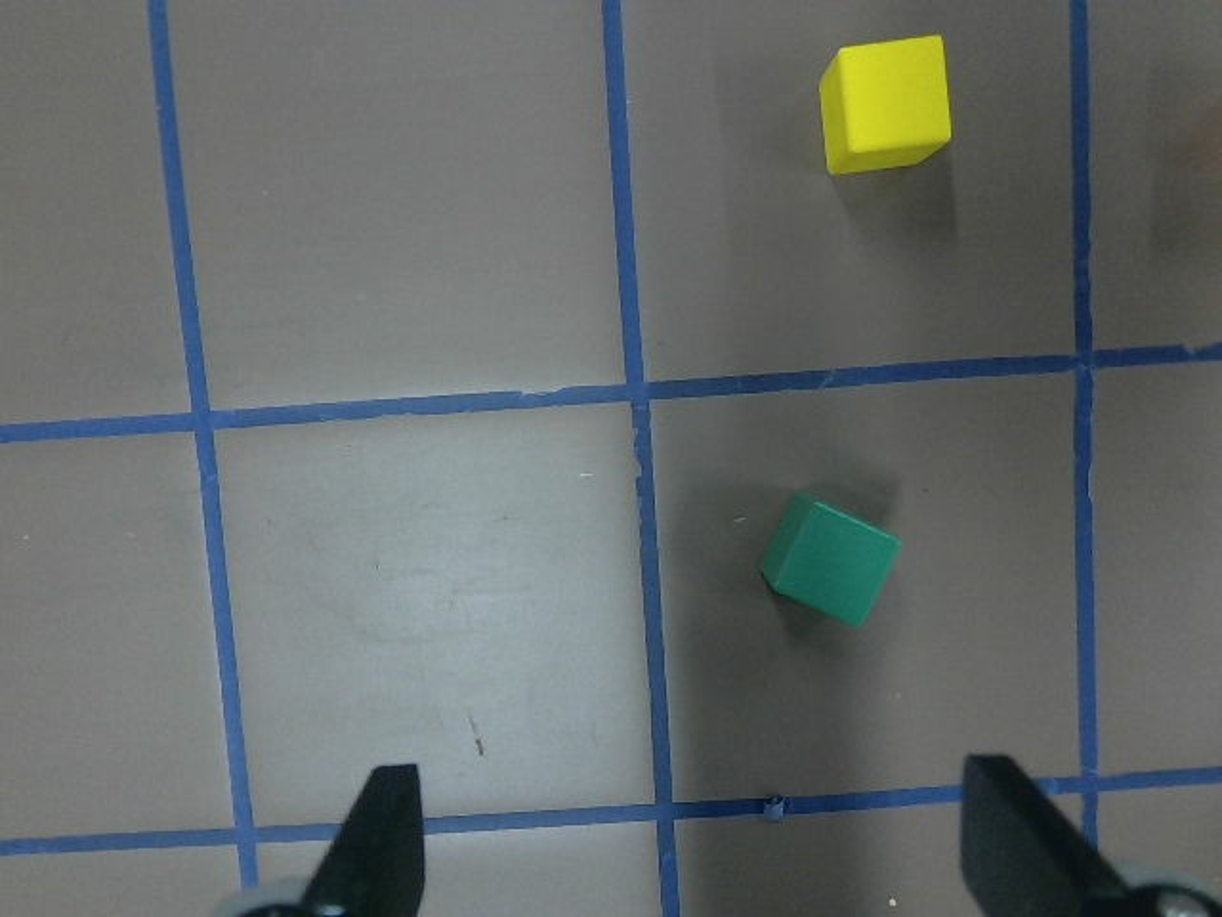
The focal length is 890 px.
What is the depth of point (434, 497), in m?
0.48
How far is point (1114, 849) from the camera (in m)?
0.51
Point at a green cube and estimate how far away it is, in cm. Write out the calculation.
Position in the image: (829, 562)
Edge pixels: (776, 535), (880, 586)
Apparent span = sqrt((880 - 776)**2 + (586 - 535)**2) = 116 px
True span ~ 5.8 cm
Distance from the camera = focal length * true span / apparent span = 890 * 5.8 / 116 = 44.5 cm
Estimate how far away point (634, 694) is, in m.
0.50
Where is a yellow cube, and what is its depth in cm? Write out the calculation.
Position in the image: (884, 96)
Edge pixels: (821, 111), (948, 98)
Apparent span = sqrt((948 - 821)**2 + (111 - 98)**2) = 128 px
True span ~ 6.0 cm
Distance from the camera = focal length * true span / apparent span = 890 * 6.0 / 128 = 41.7 cm
